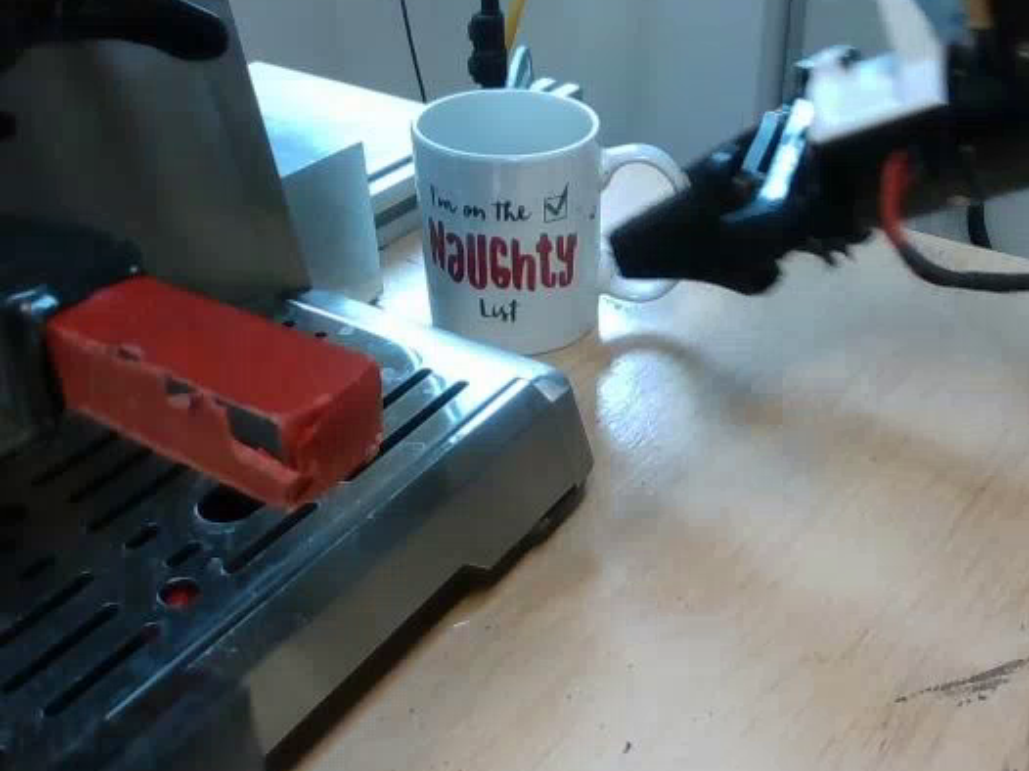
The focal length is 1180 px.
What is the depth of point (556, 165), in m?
0.490
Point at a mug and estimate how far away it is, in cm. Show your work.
Position in the image: (505, 222)
Endpoints: (542, 93), (567, 342)
Apparent size = sqrt((567 - 542)^2 + (342 - 93)^2) = 250 px
Physical size: about 11.4 cm
Distance from the camera = focal length * physical size / apparent size = 1180 * 11.4 / 250 = 53.8 cm
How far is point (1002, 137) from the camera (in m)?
0.420
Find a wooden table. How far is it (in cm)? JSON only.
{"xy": [842, 574], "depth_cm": 42.8}
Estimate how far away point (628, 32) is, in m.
1.663
